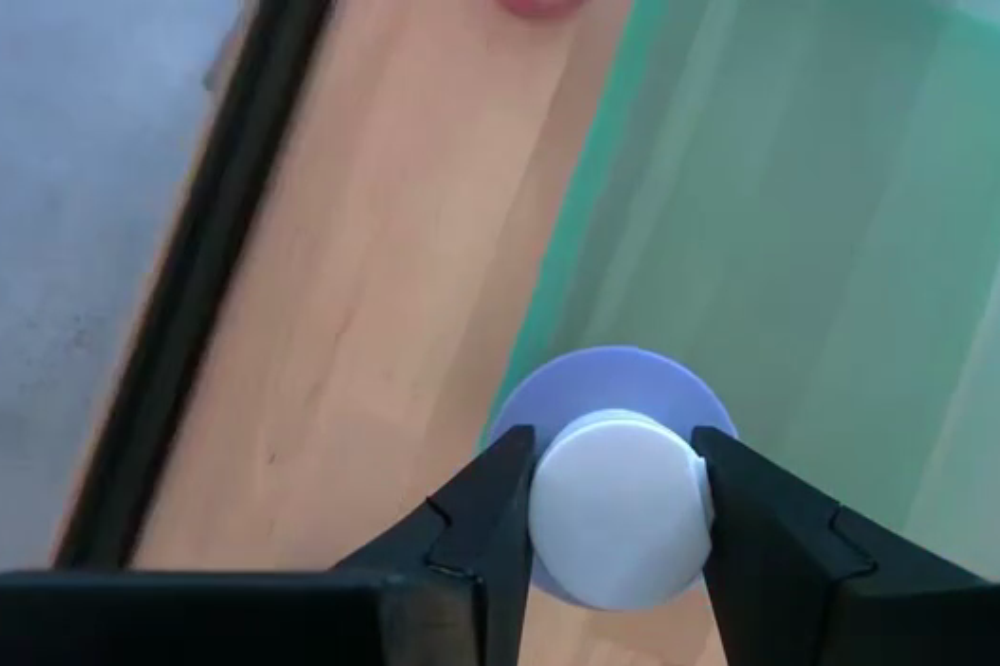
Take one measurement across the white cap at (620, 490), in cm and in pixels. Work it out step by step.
Real size ≈ 2.8 cm
Endpoints: (620, 411), (620, 608)
Size in pixels = 608 - 411 = 197 px
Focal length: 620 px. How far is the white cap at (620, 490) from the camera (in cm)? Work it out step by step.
Depth = focal length * real size / size in pixels = 620 * 2.8 / 197 = 8.8 cm
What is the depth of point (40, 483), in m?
1.01
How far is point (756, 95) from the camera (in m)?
0.25
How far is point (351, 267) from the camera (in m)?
0.26
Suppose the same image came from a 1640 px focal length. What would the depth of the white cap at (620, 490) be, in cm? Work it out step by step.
Depth = focal length * real size / size in pixels = 1640 * 2.8 / 197 = 23.3 cm
